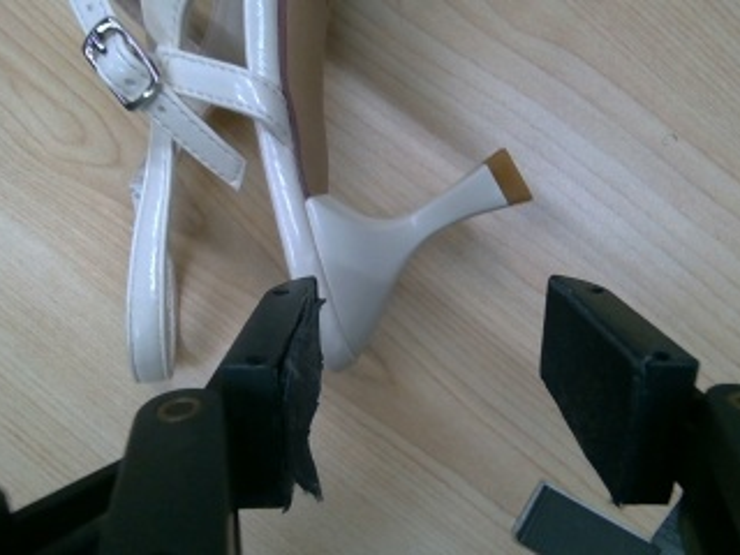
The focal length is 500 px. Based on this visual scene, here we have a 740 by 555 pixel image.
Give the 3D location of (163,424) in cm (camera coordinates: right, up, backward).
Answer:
(-2.6, -1.9, -6.5)

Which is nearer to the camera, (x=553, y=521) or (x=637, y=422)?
(x=637, y=422)

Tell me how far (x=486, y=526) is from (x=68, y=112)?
195mm

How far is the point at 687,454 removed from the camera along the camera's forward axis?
0.069 m

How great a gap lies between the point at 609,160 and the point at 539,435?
9.8 centimetres

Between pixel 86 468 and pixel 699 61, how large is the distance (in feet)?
0.823

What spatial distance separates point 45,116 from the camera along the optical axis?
0.169 meters

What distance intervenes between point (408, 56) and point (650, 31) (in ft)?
0.289

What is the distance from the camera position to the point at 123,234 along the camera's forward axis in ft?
0.551

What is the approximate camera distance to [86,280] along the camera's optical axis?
16.7 centimetres

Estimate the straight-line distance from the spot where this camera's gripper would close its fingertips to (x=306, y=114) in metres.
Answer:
0.056

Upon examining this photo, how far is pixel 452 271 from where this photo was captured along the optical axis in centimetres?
16.9

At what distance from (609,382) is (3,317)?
0.179m

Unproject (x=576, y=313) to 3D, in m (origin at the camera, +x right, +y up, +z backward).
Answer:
(0.036, -0.006, -0.086)

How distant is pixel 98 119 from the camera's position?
0.557ft

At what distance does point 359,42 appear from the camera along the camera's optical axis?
0.567ft

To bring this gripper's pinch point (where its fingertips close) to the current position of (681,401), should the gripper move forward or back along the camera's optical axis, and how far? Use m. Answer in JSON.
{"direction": "back", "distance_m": 0.043}

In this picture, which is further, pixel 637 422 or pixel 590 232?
pixel 590 232

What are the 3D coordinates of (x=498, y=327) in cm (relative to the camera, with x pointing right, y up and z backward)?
(4.3, -1.7, -16.8)

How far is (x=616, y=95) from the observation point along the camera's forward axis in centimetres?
17.3

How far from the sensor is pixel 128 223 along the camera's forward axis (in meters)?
0.168

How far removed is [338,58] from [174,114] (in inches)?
2.93

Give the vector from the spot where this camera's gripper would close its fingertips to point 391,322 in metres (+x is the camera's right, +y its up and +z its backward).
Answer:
(-0.006, -0.009, -0.056)

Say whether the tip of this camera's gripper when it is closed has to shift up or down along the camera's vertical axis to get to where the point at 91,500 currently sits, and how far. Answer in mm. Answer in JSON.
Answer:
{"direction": "down", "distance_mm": 22}

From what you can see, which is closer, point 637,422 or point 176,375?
point 637,422
